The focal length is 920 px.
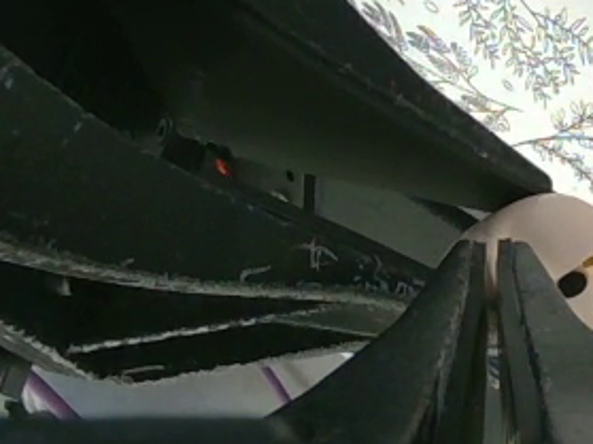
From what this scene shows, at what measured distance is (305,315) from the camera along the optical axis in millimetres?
165

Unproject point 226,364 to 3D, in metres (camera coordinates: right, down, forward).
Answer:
(-0.012, 0.026, 0.177)

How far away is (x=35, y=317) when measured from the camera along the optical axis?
14.8cm

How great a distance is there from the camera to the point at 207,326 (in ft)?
0.527

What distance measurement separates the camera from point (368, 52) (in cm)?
15.4

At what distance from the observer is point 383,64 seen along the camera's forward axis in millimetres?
155

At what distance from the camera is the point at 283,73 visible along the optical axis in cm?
15.3

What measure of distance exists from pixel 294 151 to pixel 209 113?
0.018 metres

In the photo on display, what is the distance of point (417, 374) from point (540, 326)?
0.020 m

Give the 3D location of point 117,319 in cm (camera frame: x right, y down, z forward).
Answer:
(-2.8, 1.6, 16.1)

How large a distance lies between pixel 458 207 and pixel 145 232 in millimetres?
77

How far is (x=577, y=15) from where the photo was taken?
0.321 metres

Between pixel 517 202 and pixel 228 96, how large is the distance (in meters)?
0.056

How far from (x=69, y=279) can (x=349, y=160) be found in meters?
0.054

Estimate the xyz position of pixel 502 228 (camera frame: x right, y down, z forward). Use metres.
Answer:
(0.037, 0.001, 0.162)

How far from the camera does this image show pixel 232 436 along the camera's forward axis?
0.039 metres

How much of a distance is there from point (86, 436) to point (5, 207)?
0.077m

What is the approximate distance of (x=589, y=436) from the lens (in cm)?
7.2
